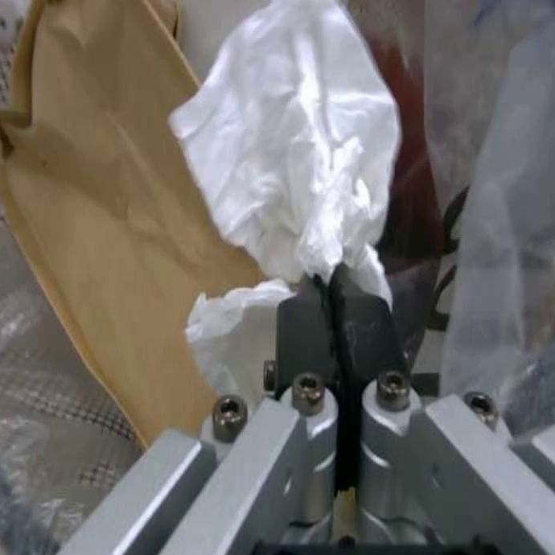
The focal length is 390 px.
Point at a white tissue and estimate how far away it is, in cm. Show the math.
Location: (287, 133)
Edge pixels: (180, 141), (395, 153)
Apparent span = √((395 − 180)² + (153 − 141)²) = 215 px
True span ≈ 7.5 cm
Distance = focal length × true span ÷ apparent span = 390 × 7.5 ÷ 215 = 13.6 cm
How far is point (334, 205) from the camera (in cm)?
13.3
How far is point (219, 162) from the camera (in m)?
0.139
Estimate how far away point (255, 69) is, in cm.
13.7
